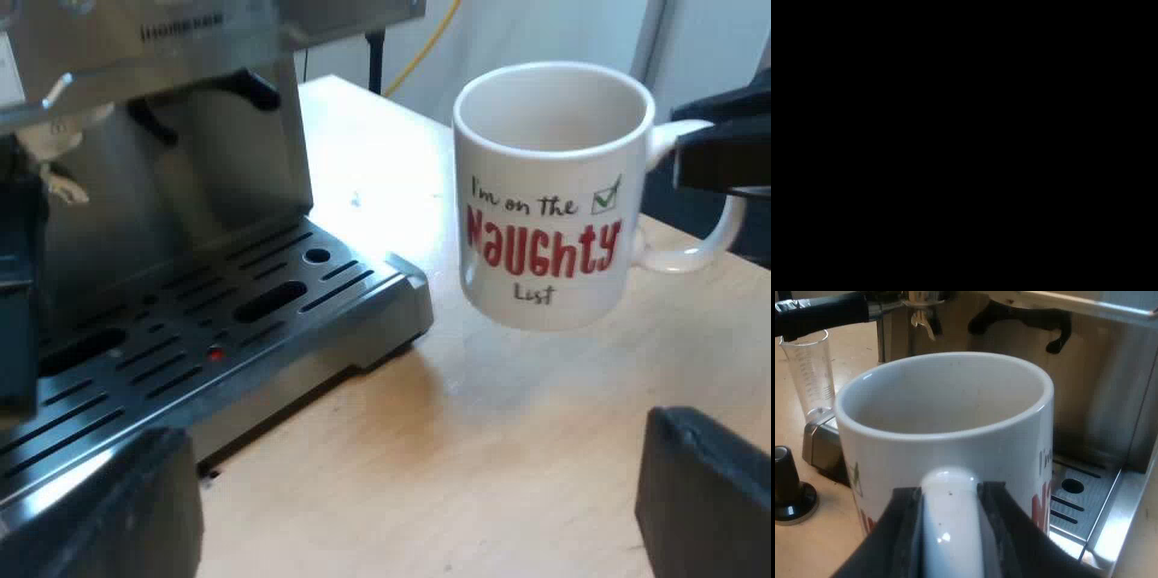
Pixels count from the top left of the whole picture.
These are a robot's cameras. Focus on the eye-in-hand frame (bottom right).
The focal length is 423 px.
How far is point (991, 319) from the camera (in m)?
0.35
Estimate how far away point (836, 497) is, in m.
0.43
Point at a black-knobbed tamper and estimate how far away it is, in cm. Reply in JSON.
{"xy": [785, 484], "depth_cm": 39.1}
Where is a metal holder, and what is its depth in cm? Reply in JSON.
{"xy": [918, 297], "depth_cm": 35.0}
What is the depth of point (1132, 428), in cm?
37.5
